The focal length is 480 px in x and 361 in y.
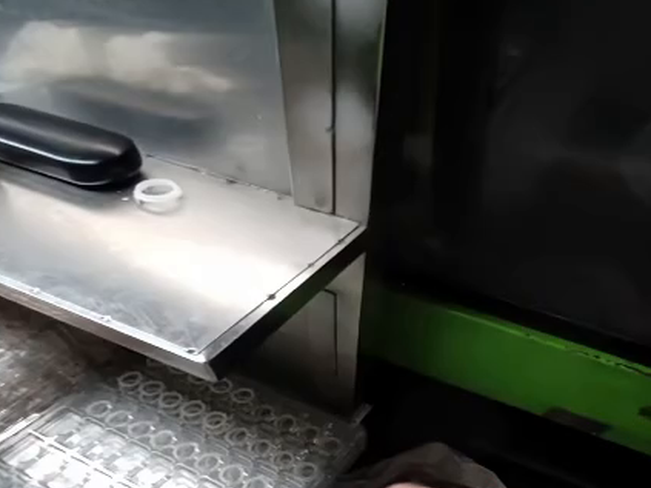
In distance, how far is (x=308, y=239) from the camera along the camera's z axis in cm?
30.4

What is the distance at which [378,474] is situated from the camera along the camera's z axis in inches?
30.26

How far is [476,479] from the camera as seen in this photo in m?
0.71

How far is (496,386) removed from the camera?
0.58m

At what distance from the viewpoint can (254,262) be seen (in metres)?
0.28

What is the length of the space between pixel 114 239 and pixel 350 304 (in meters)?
0.17

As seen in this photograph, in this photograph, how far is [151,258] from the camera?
0.29 m

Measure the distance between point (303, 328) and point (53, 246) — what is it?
8.47 inches

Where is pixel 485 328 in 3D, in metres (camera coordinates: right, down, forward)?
(0.182, 0.122, 0.524)

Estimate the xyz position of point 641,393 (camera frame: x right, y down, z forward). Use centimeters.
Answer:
(35.6, 21.2, 46.6)

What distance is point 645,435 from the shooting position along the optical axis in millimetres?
500

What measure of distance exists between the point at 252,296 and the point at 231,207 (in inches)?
4.17

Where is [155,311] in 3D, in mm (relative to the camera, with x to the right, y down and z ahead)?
(-83, 44, 247)

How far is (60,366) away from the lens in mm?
596

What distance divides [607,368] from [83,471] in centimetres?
58.5

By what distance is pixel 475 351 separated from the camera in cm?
55.7
